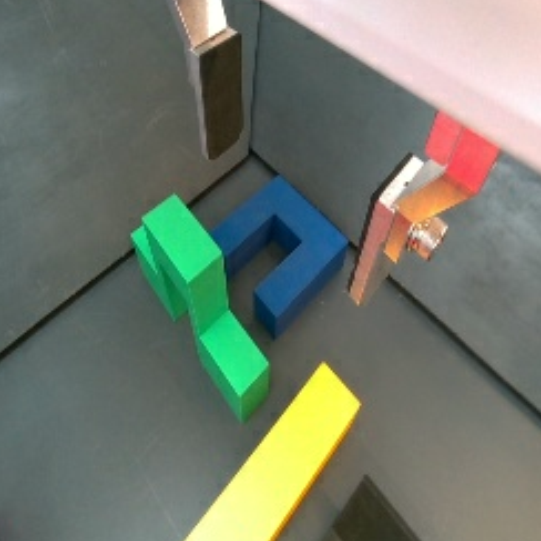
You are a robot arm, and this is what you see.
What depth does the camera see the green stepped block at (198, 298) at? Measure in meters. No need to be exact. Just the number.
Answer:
0.25
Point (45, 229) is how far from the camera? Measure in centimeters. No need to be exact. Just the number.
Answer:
32
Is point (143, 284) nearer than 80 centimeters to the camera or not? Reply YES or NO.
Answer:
YES
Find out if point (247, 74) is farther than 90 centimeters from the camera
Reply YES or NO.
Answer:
NO
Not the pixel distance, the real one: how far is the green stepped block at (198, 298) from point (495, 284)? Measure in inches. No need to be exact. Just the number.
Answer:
10
